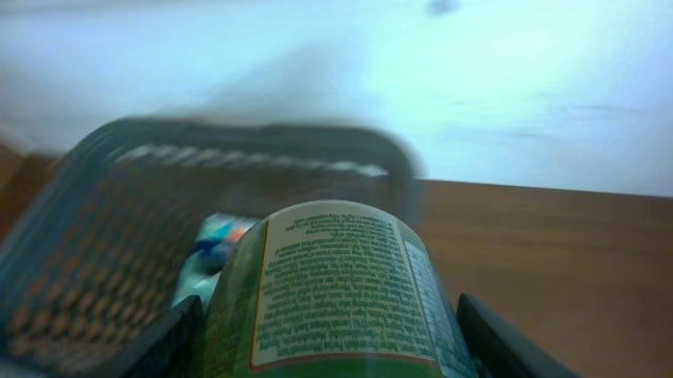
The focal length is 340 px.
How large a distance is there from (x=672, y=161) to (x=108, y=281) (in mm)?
788

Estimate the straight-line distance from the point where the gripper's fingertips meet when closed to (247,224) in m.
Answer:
0.469

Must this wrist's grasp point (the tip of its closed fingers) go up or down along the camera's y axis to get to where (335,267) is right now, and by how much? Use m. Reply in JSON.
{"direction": "up", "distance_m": 0.018}

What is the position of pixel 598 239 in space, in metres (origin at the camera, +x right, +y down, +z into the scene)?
(0.401, 0.079, 0.511)

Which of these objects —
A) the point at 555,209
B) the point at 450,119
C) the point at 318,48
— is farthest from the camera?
the point at 555,209

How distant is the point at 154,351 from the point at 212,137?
15.06 inches

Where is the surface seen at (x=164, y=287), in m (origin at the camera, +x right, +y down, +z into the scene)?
(-0.273, 0.161, 0.549)

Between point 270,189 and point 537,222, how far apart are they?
1.396 feet

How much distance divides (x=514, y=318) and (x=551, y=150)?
0.247 meters

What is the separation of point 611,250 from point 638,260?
33 mm

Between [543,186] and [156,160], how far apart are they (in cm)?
61.2

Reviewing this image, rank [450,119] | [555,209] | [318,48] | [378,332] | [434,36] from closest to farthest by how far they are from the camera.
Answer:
[378,332] → [434,36] → [318,48] → [450,119] → [555,209]

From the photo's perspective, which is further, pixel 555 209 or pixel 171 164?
pixel 555 209

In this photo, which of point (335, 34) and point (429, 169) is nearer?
point (335, 34)

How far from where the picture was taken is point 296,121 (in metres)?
0.571

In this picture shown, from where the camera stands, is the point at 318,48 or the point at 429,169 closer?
the point at 318,48

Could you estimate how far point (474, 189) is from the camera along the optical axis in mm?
596

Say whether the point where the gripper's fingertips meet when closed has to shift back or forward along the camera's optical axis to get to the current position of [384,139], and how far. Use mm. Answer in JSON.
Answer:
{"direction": "forward", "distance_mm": 247}

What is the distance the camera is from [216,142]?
0.418 metres

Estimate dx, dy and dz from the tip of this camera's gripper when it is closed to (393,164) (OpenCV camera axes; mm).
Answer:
(60, -58, 244)

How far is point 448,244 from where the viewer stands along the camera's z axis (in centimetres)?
55.4

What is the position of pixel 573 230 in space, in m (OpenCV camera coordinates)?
(0.373, 0.067, 0.525)

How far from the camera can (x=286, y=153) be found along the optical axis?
0.392m

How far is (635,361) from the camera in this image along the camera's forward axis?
1.403ft

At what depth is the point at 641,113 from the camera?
15.88 inches

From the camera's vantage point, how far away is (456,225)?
56.9cm

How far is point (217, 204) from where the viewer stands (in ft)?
1.849
